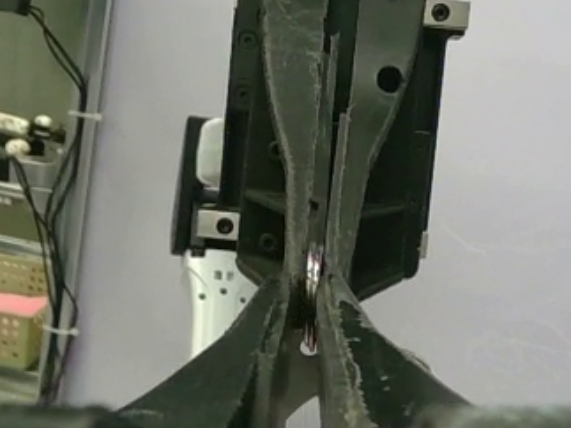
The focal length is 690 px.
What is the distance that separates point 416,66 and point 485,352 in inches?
25.73

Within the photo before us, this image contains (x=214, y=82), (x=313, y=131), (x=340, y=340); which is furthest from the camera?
(x=214, y=82)

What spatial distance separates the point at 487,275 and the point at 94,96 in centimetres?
49.0

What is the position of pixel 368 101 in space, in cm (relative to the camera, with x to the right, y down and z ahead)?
(2.4, -3.2, 19.8)

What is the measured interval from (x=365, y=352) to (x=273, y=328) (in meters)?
0.021

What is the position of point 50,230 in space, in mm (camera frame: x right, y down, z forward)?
(-272, 19, 810)

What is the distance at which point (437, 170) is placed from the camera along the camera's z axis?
30.48 inches

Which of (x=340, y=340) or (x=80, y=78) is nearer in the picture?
(x=340, y=340)

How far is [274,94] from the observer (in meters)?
0.200

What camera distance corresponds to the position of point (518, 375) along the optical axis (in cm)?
80.7

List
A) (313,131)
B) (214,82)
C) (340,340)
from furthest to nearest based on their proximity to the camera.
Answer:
(214,82) → (313,131) → (340,340)

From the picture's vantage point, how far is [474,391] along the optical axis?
2.681 ft

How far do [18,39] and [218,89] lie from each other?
6.017 ft

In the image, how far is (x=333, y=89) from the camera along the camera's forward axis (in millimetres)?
200

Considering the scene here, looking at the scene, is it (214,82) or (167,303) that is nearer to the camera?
(214,82)

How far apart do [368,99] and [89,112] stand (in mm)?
639

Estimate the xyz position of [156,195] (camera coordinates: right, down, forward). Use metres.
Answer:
(-0.149, -0.022, 0.811)

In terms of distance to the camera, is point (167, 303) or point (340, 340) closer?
point (340, 340)

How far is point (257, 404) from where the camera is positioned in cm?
8.9

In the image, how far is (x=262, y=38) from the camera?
0.693 feet

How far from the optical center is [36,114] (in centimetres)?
238.7

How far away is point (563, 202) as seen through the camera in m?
0.763

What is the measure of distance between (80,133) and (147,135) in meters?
0.075
